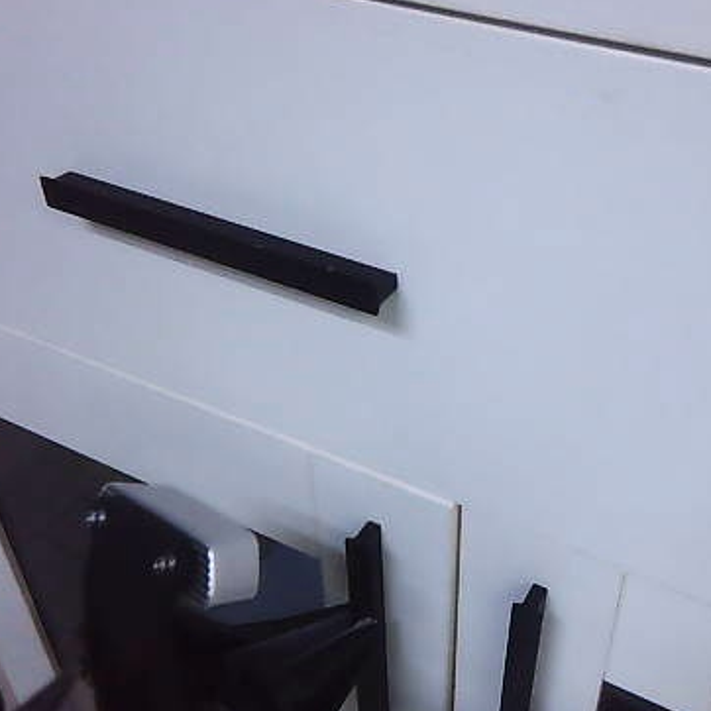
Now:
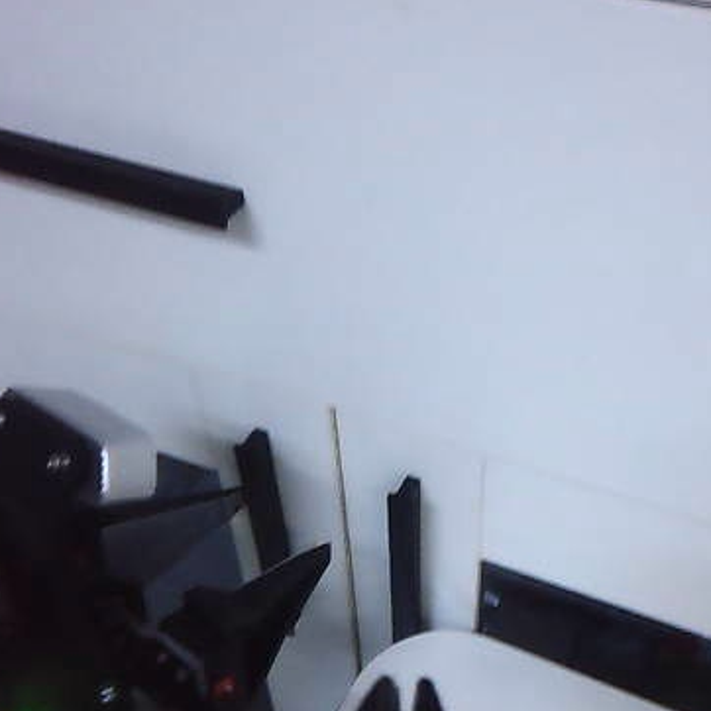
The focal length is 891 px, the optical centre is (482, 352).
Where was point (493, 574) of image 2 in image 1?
[616, 698]
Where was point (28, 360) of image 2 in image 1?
[142, 428]
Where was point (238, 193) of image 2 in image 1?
[392, 277]
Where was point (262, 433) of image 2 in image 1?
[376, 526]
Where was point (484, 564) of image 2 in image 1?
[606, 686]
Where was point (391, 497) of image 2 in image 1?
[516, 607]
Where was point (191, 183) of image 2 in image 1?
[341, 264]
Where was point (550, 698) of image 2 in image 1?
out of view
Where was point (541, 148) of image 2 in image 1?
out of view
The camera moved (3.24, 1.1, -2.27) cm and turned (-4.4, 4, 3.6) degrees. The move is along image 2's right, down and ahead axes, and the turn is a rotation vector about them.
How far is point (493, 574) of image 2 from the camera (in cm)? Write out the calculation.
Match in image 1: (616, 698)
Lens distortion: small
Corrected for the turn = (616, 698) rotated by (4.4, -4, -3.6) degrees = (569, 612)
Parallax in x = 569 - 493 = 76 px
Pixels from centre = 569 - 482 = 87 px
Depth = (focal length · move right - pixels from centre · move ahead) / parallax = (891 · 3.24 - 87 · (-2.27)) / 76 = (2886.84 - (-197.49)) / 76 = 3084.33 / 76 = 40.6 cm
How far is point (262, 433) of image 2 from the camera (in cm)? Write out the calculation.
Match in image 1: (376, 526)
Lens distortion: small
Corrected for the turn = (376, 526) rotated by (4.4, -4, -3.6) degrees = (323, 466)
Parallax in x = 323 - 262 = 61 px
Pixels from centre = 323 - 482 = -159 px
Depth = (focal length · move right - pixels from centre · move ahead) / parallax = (891 · 3.24 - (-159) · (-2.27)) / 61 = (2886.84 - 360.93) / 61 = 2525.91 / 61 = 41.4 cm
